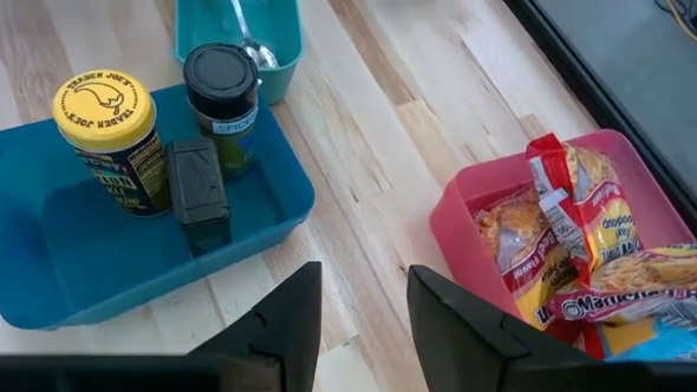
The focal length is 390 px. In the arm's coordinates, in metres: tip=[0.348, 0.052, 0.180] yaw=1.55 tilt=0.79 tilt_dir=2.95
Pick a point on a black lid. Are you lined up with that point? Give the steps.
Black lid: at (221, 99)
Spot straight below the gripper: (299, 343)
Gap right in the picture: about -0.063 m
Gap up in the picture: about 0.127 m
Picture right, in the arm's axes = (cos(yaw), sin(yaw)) = (cos(1.55), sin(1.55)) = (0.021, 1.000)
Picture up, in the arm's axes = (-sin(yaw), cos(yaw)) = (-1.000, 0.021)
Move = gap right * picture right + gap up * picture up = -0.063 * (0.021, 1.000) + 0.127 * (-1.000, 0.021) = (-0.128, -0.060) m
New position = tip + move = (0.348, 0.052) + (-0.128, -0.060) = (0.220, -0.008) m
Distance to move = sqrt((-0.128)^2 + (-0.060)^2) = 0.141 m
Lined up (within 0.02 m)? 0.141 >= 0.02, so no
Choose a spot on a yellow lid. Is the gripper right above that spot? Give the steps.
Yellow lid: at (102, 136)
Spot straight below the gripper: (299, 343)
Gap right in the picture: about -0.118 m
Gap up in the picture: about 0.089 m
Picture right, in the arm's axes = (cos(yaw), sin(yaw)) = (cos(1.55), sin(1.55)) = (0.021, 1.000)
Picture up, in the arm's axes = (-sin(yaw), cos(yaw)) = (-1.000, 0.021)
Move = gap right * picture right + gap up * picture up = -0.118 * (0.021, 1.000) + 0.089 * (-1.000, 0.021) = (-0.091, -0.116) m
New position = tip + move = (0.348, 0.052) + (-0.091, -0.116) = (0.257, -0.064) m
Distance to move = sqrt((-0.091)^2 + (-0.116)^2) = 0.147 m
Lined up (within 0.02 m)? 0.147 >= 0.02, so no
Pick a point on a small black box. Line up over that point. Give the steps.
Small black box: at (199, 195)
Spot straight below the gripper: (299, 343)
Gap right in the picture: about -0.071 m
Gap up in the picture: about 0.073 m
Picture right, in the arm's axes = (cos(yaw), sin(yaw)) = (cos(1.55), sin(1.55)) = (0.021, 1.000)
Picture up, in the arm's axes = (-sin(yaw), cos(yaw)) = (-1.000, 0.021)
Move = gap right * picture right + gap up * picture up = -0.071 * (0.021, 1.000) + 0.073 * (-1.000, 0.021) = (-0.074, -0.069) m
New position = tip + move = (0.348, 0.052) + (-0.074, -0.069) = (0.274, -0.017) m
Distance to move = sqrt((-0.074)^2 + (-0.069)^2) = 0.101 m
Lined up before the move (within 0.02 m)? 0.101 >= 0.02, so no
